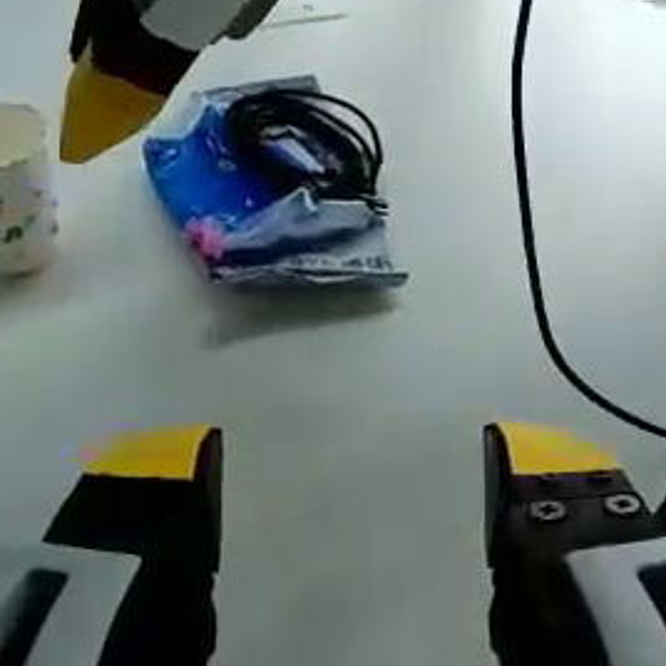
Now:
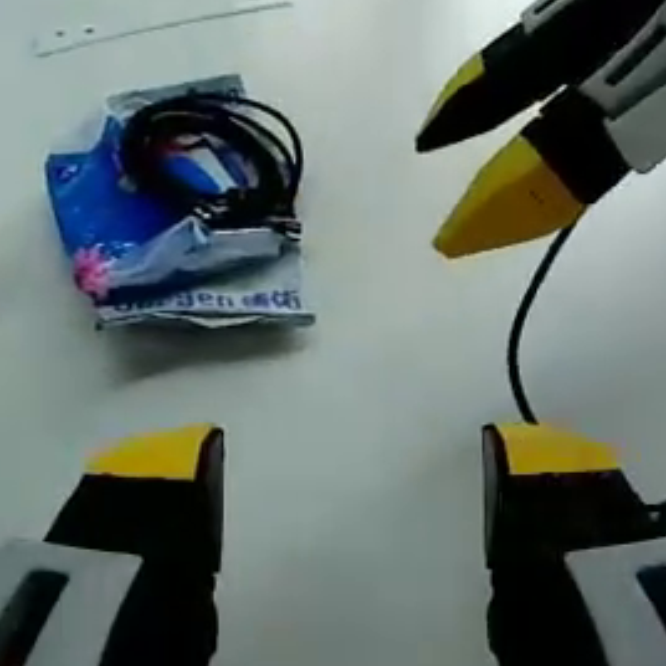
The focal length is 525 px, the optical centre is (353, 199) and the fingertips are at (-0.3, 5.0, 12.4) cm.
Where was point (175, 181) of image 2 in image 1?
[277, 161]
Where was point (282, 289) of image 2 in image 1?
[373, 255]
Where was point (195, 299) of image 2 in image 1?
[303, 261]
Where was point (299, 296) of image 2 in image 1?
[389, 261]
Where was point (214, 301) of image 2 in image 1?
[320, 263]
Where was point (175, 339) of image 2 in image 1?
[278, 299]
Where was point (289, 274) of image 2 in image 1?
[376, 244]
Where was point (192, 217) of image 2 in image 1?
[302, 189]
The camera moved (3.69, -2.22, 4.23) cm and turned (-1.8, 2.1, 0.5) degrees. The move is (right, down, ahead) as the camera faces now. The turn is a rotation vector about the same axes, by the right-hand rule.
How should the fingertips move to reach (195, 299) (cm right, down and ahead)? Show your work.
Same point in image 1: (303, 261)
Lens distortion: too large to triangulate
Estimated depth ≈ 23.5 cm
Right of the camera ≈ -7.4 cm
Down from the camera ≈ 4.7 cm
From the fingertips = (right, down, depth) - fingertips = (-7.4, 4.7, 23.5) - (-0.3, 5.0, 12.4) = (-7.1, -0.3, 11.1) cm
Between the fingers? no
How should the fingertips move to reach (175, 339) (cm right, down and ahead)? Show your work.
Same point in image 1: (278, 299)
Lens distortion: too large to triangulate
Estimated depth ≈ 23.5 cm
Right of the camera ≈ -8.5 cm
Down from the camera ≈ 6.7 cm
From the fingertips = (right, down, depth) - fingertips = (-8.5, 6.7, 23.5) - (-0.3, 5.0, 12.4) = (-8.2, 1.7, 11.1) cm
Between the fingers? no
